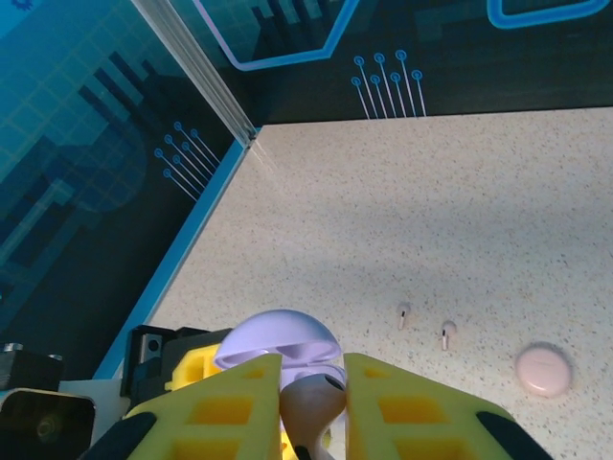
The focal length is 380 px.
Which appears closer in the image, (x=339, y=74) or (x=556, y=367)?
(x=556, y=367)

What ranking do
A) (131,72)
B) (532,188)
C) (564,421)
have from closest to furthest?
(564,421) < (532,188) < (131,72)

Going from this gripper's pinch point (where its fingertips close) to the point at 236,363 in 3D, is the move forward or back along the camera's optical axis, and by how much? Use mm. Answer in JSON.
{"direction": "forward", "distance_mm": 37}

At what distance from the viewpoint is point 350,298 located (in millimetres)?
537

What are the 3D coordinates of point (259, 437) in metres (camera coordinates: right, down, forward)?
(-0.007, 0.031, 0.057)

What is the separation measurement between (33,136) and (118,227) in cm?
19.7

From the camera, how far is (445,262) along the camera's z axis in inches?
20.01

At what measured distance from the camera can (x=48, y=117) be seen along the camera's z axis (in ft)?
1.882

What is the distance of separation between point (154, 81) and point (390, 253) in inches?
21.64

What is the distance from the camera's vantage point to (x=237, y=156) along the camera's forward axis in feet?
2.847

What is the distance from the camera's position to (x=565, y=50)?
496 millimetres

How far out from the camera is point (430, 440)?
2.26 inches

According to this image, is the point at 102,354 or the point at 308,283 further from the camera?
the point at 102,354

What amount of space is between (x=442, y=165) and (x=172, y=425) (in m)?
0.606

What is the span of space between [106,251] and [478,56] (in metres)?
0.694

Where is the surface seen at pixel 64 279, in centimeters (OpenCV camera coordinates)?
(-40.5, 7.6, 61.9)

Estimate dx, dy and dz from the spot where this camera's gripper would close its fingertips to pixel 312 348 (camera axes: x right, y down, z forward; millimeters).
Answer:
(0, 4, 34)

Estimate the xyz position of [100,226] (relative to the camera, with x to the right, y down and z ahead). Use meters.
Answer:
(-0.368, -0.013, 0.659)

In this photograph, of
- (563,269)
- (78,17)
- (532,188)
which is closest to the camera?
(563,269)

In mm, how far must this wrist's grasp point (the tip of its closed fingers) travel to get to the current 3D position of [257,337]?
42

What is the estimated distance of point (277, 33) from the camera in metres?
0.653

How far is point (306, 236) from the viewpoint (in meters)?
0.634

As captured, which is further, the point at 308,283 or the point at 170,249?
the point at 170,249

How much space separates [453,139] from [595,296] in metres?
0.317

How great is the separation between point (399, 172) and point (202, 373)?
0.533 metres

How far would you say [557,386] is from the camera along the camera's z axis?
0.369 meters

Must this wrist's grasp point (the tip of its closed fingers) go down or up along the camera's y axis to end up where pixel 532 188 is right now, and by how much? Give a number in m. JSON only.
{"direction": "up", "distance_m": 0.098}
